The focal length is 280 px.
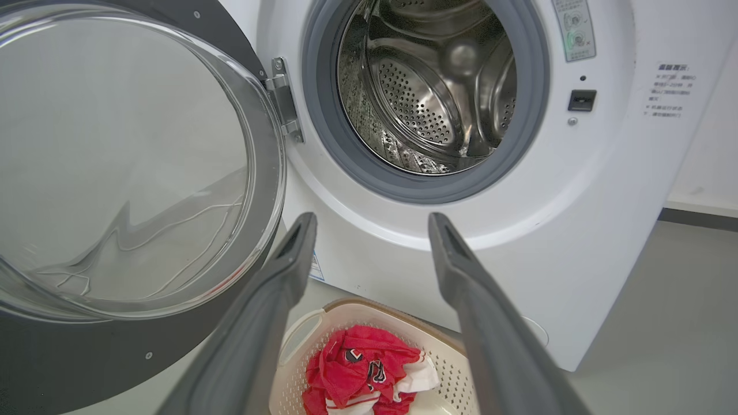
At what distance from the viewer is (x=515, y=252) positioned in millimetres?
405

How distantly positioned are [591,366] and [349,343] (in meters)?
0.455

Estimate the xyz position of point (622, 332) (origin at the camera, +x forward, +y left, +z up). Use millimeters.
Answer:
(554, -521, -263)

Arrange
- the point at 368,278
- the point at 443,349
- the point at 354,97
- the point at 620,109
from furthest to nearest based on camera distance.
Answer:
the point at 354,97
the point at 368,278
the point at 443,349
the point at 620,109

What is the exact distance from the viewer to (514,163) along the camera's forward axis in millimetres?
365

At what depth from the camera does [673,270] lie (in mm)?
654

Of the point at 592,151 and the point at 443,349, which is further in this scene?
the point at 443,349

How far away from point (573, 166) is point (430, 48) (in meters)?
0.493

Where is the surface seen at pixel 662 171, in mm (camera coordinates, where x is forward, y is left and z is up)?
(274, -298, 32)

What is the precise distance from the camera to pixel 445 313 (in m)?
0.555

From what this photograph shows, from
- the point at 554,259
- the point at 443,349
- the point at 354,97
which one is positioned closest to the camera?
the point at 554,259

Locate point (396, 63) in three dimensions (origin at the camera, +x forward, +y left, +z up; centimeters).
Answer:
(73.9, -8.0, 36.4)

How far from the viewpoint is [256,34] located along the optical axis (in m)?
0.428

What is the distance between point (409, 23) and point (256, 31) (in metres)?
0.403

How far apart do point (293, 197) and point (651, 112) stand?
21.22 inches

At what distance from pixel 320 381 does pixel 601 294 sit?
0.437 meters

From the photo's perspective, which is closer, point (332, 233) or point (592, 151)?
point (592, 151)

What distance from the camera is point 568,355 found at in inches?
18.31

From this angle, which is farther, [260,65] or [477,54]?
[477,54]

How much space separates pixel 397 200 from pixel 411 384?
0.303 m

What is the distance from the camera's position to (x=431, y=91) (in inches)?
28.81

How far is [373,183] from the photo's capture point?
49.6cm

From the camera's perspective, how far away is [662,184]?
280 mm
